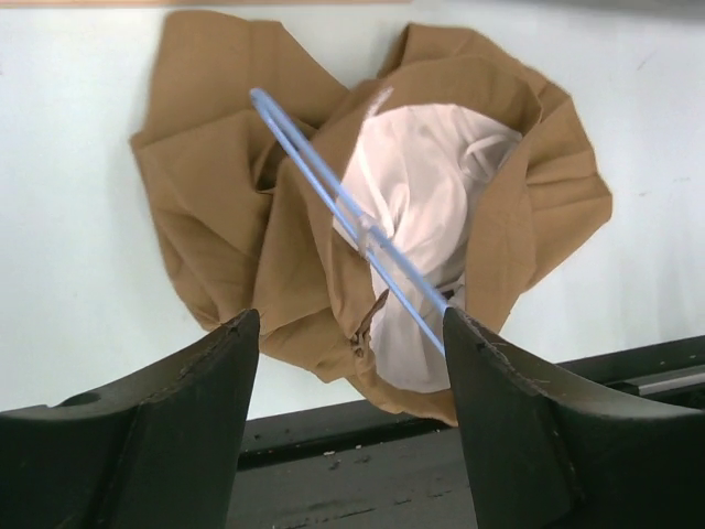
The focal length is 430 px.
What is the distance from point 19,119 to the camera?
0.33 metres

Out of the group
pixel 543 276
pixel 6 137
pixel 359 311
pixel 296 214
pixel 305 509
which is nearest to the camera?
pixel 359 311

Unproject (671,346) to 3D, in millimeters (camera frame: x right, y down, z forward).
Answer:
(349, 87, 471)

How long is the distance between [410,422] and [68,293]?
0.31 m

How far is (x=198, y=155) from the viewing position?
0.30 m

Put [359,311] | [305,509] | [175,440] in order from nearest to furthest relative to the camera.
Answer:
[175,440], [359,311], [305,509]

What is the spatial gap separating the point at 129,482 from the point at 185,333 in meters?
0.31

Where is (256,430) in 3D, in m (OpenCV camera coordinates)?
(-0.087, 0.142, 0.374)

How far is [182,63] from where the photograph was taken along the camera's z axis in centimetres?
34.0

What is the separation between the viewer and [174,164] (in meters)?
0.30

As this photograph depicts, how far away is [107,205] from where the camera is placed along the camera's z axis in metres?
0.34

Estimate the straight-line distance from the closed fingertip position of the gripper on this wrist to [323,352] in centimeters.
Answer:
20.9

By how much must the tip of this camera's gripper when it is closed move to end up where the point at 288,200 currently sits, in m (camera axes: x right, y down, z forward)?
(-0.042, -0.062, 0.130)

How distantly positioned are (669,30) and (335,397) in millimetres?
517

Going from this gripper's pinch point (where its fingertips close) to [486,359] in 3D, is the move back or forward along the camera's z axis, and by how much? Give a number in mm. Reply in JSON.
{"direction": "back", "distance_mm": 45}

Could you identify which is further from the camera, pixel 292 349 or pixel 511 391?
pixel 292 349

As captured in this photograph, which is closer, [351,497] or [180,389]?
[180,389]

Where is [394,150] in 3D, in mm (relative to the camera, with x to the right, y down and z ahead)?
(29, -87, 320)

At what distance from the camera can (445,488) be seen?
40.7cm

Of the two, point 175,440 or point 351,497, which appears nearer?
point 175,440

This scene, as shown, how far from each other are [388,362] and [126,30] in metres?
0.34

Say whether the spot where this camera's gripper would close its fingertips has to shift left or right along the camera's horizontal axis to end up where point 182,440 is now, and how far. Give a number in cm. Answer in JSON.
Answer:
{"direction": "left", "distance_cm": 3.3}

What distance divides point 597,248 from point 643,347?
125 millimetres

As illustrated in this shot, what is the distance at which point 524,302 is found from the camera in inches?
16.80

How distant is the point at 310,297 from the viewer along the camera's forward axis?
29.6 cm

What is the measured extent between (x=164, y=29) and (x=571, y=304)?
1.473 ft

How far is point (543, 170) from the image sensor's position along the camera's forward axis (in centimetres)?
40.9
